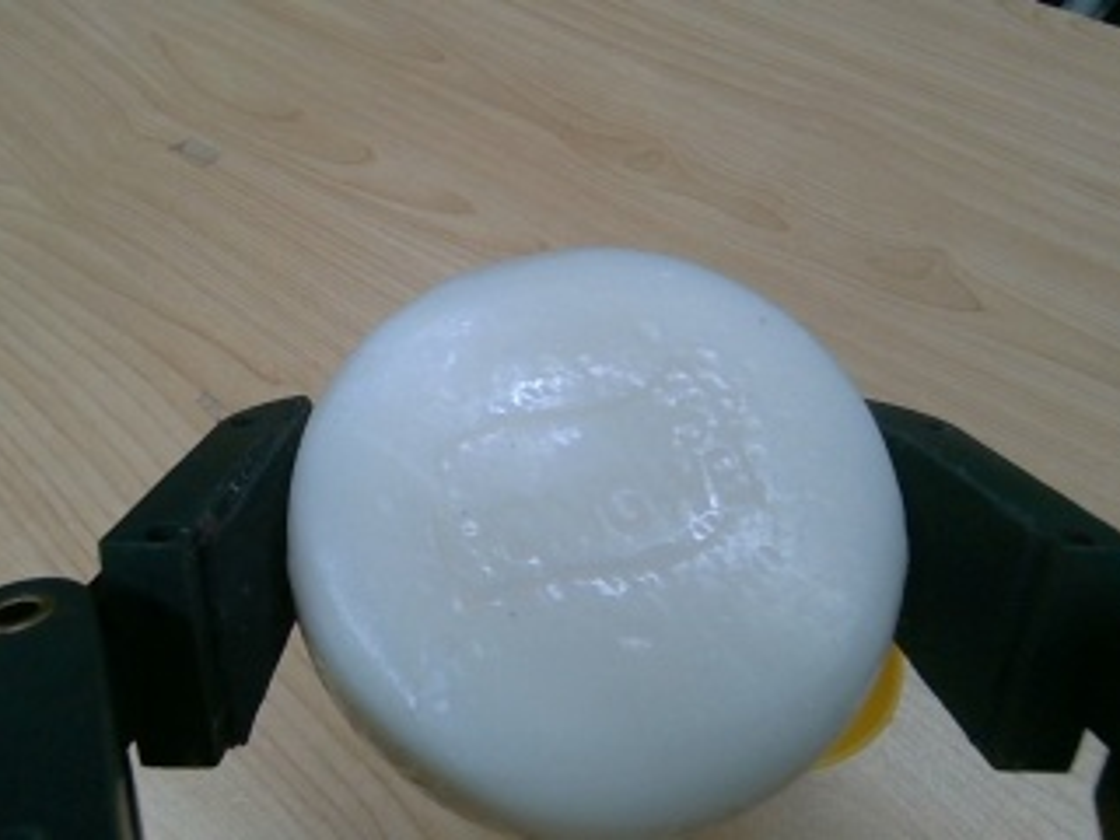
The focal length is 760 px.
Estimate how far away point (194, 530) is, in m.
0.068
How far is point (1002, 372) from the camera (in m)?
0.232
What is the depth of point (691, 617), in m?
0.069
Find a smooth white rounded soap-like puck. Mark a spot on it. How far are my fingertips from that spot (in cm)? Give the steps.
Where the fingertips would meet: pixel (573, 464), depth: about 11.2 cm
Smooth white rounded soap-like puck: pixel (600, 530), depth: about 7.2 cm
Forward = object depth - fingertip depth = 7.2 - 11.2 = -4.0 cm
Right of the fingertips: about -0.1 cm
Down from the fingertips: about 0.4 cm
Distance = sqrt(forward^2 + right^2 + down^2) = sqrt((-4.0)^2 + (-0.1)^2 + 0.4^2) = 4.0 cm
